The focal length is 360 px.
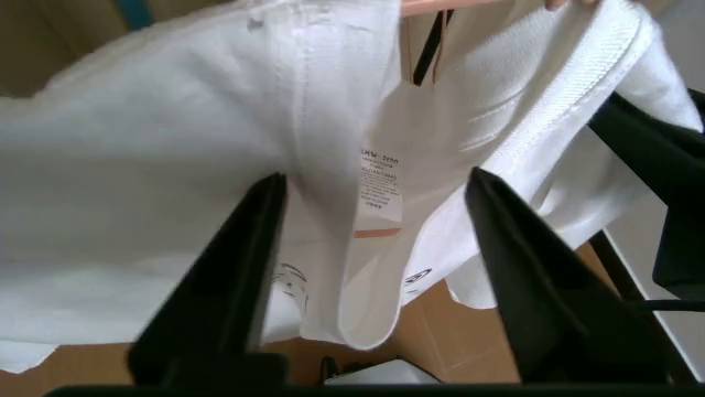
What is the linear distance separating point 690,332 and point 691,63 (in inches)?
32.49

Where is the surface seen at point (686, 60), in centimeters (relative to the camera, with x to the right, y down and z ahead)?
(83.4, -33.9, 87.4)

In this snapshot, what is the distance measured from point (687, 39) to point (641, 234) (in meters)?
0.625

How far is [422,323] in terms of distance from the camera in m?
1.278

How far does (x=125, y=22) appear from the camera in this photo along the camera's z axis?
55.2cm

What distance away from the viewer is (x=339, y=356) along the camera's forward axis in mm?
1182

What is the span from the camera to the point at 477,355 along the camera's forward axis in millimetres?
1244

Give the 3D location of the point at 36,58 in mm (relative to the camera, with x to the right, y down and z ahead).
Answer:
(-513, -228, 583)

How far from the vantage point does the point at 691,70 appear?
0.873m

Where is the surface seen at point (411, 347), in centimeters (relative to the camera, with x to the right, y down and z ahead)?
(21.8, 52.4, 124.0)

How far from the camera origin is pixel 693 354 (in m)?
1.098

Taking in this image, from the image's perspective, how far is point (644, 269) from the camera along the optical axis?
47.13 inches

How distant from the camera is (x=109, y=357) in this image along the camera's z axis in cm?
113.9

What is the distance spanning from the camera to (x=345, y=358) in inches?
46.36
